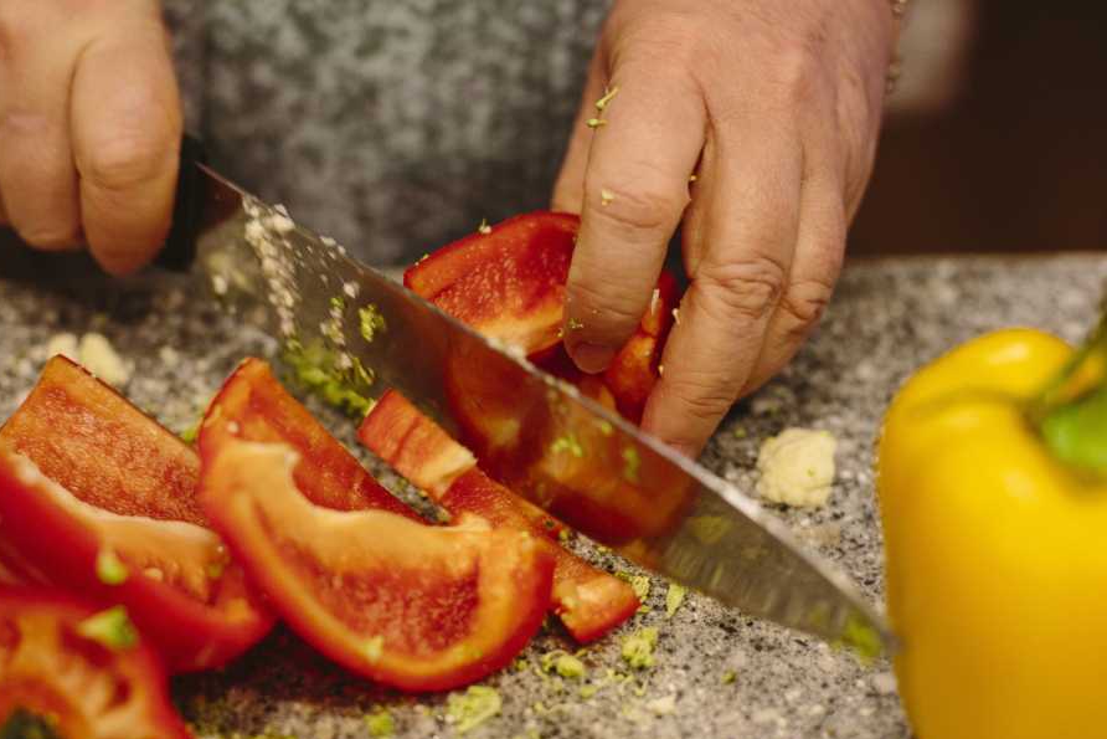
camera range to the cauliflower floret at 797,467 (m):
0.351
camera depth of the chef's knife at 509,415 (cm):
31.4
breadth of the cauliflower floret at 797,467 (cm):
2.3
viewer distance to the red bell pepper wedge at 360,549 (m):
0.294
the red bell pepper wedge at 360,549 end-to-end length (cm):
8.6
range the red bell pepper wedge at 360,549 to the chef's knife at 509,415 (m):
0.050
